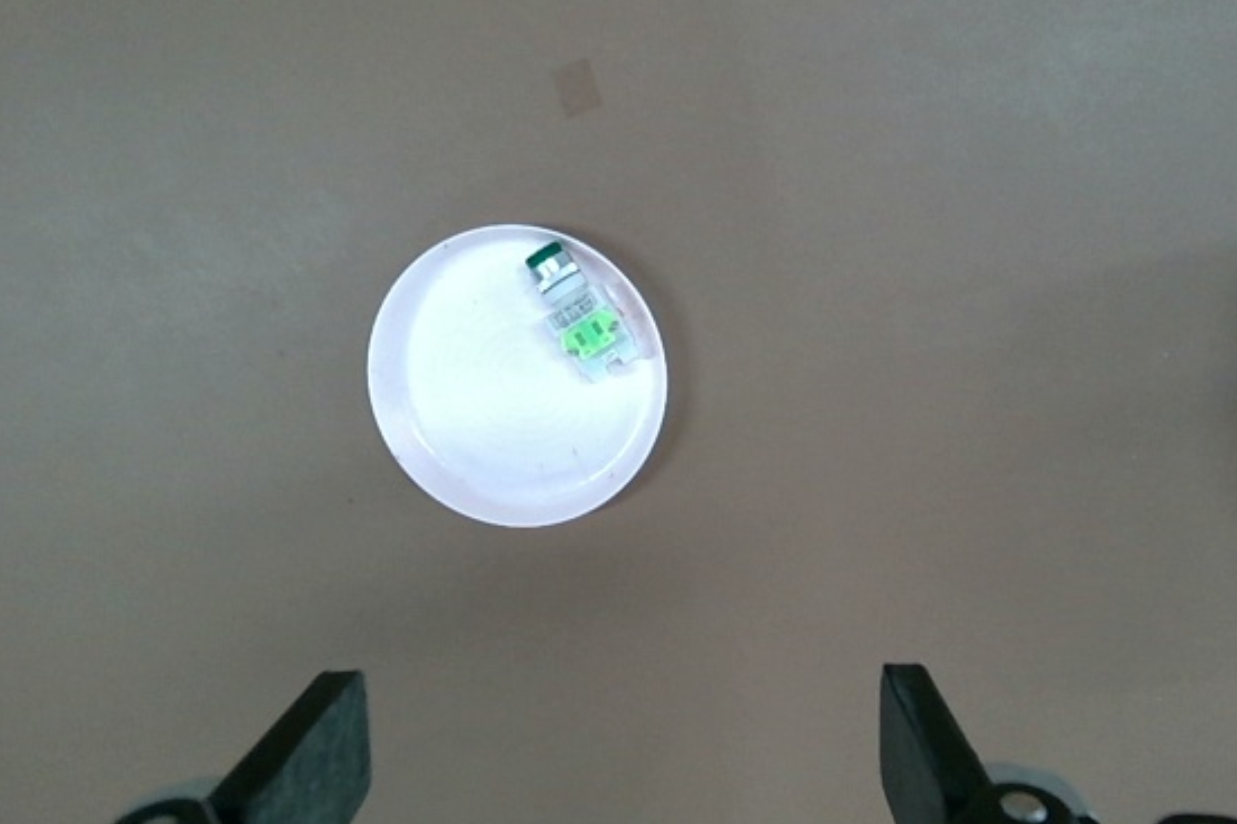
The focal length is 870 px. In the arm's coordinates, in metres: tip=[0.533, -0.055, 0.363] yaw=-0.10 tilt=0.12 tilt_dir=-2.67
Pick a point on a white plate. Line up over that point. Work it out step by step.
White plate: pixel (490, 420)
Going straight down, the gripper lands at: (729, 367)
Offset right in the image ≈ -0.150 m
Offset up in the image ≈ -0.034 m
Image right, in the arm's axes = (cos(yaw), sin(yaw)) = (cos(-0.10), sin(-0.10)) = (0.995, -0.100)
Image up, in the arm's axes = (-sin(yaw), cos(yaw)) = (0.100, 0.995)
Move = offset right × image right + offset up × image up = -0.150 × (0.995, -0.100) + (-0.034) × (0.100, 0.995) = (-0.153, -0.019) m
Target = tip + move = (0.533, -0.055) + (-0.153, -0.019) = (0.380, -0.074) m
Length of the move = √((-0.153)² + (-0.019)²) = 0.154 m
Lined up already (within 0.02 m)? 0.154 ≥ 0.02, so no
